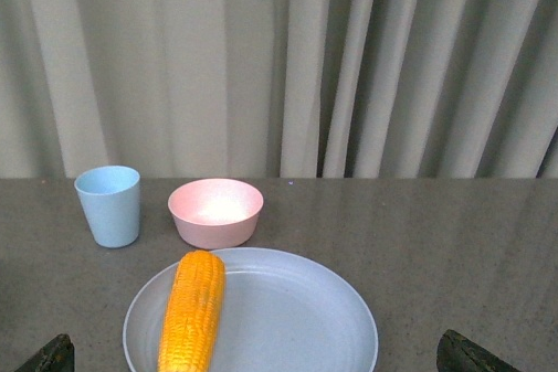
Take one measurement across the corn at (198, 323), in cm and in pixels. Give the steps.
Physical size ~ 4.6 cm
Endpoints: (165, 317), (217, 327)
Size in the image = sqrt((217 - 165)**2 + (327 - 317)**2) = 53 px
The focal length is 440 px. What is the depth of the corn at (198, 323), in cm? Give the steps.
Depth = focal length * physical size / size in the image = 440 * 4.6 / 53 = 38.2 cm
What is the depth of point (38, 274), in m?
0.51
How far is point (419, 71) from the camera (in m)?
0.62
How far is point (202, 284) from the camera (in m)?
0.41
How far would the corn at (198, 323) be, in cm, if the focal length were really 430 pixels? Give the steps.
Depth = focal length * physical size / size in the image = 430 * 4.6 / 53 = 37.3 cm
